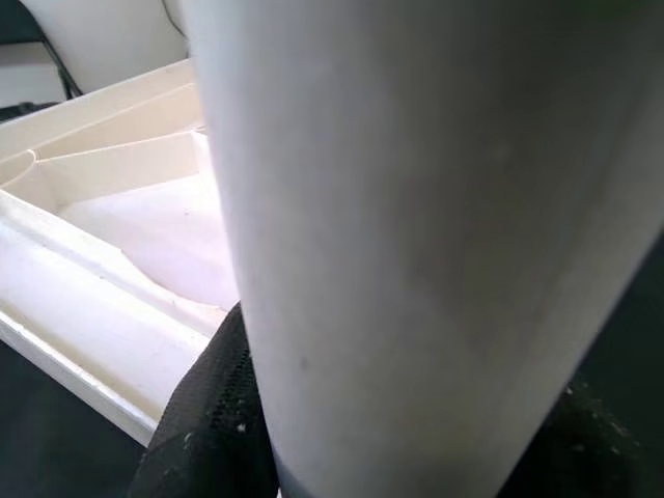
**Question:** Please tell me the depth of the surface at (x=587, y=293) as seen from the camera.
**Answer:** 0.055 metres.

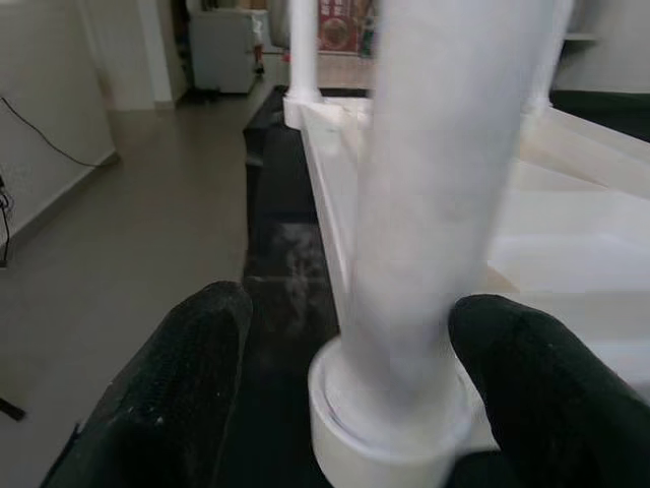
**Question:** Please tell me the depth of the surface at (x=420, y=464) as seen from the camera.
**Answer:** 0.118 metres.

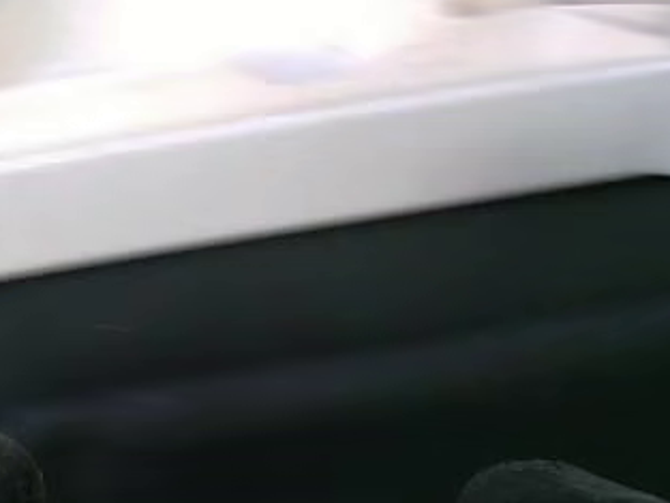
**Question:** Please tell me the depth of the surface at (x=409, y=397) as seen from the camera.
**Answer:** 0.214 metres.

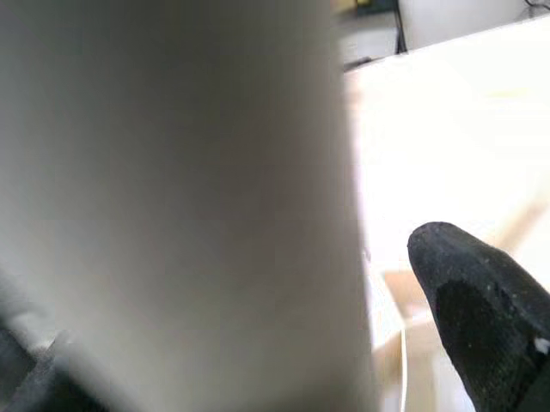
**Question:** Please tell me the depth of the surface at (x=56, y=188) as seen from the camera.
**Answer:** 0.051 metres.

